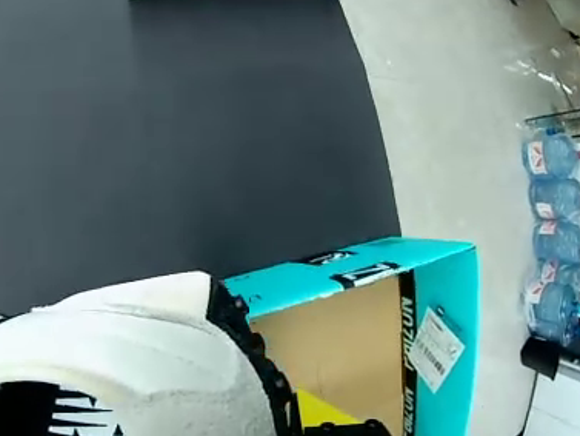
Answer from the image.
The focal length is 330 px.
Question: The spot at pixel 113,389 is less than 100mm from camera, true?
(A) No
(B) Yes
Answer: (B)

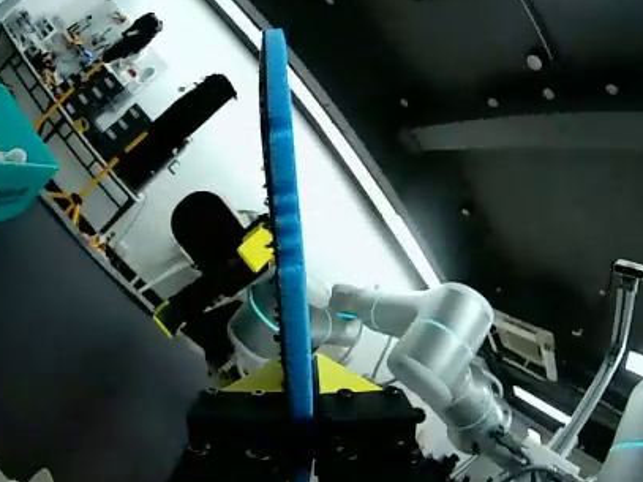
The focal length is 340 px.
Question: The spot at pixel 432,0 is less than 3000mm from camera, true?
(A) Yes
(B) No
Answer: (A)

